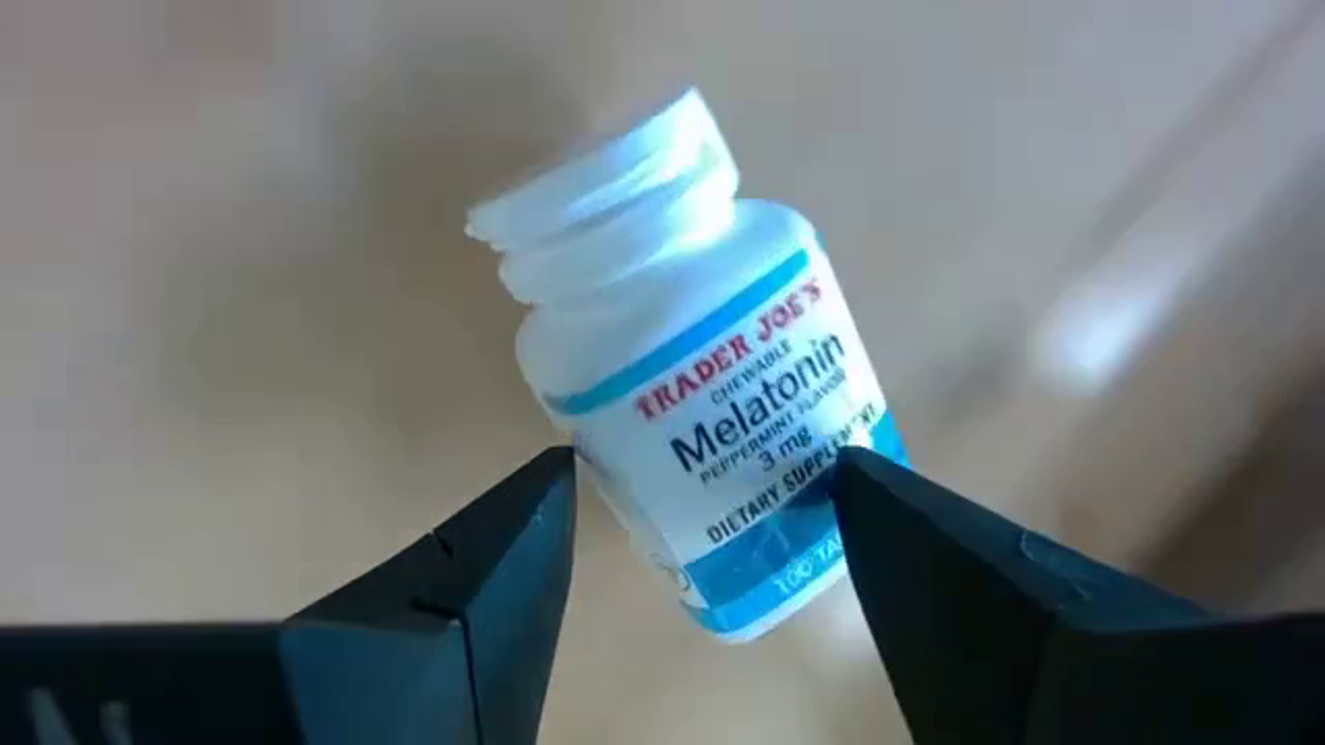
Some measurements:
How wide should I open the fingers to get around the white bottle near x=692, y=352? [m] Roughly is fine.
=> Around 0.04 metres across.
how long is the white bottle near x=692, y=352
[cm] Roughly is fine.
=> close to 7 centimetres
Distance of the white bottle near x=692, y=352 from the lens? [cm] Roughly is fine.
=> Roughly 9 centimetres.
